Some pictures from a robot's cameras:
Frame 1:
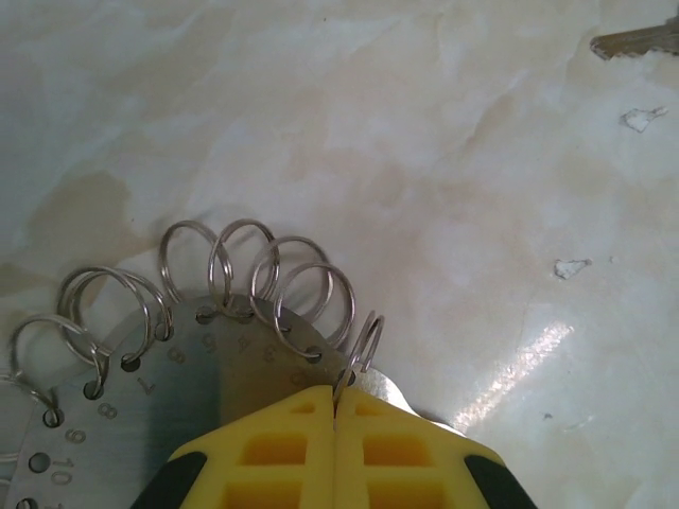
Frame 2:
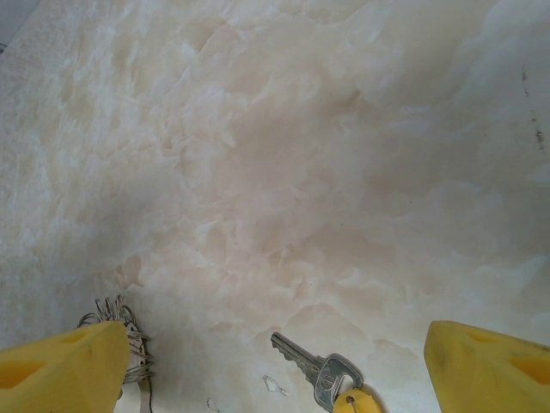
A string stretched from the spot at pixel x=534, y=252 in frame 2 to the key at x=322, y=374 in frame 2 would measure 4 inches.
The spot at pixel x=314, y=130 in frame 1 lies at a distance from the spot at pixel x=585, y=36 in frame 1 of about 3 inches.
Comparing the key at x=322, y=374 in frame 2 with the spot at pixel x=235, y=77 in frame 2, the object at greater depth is the spot at pixel x=235, y=77 in frame 2.
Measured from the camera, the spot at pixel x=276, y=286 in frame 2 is 7 inches away.
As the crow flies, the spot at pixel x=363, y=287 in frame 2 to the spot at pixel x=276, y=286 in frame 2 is 2 inches.
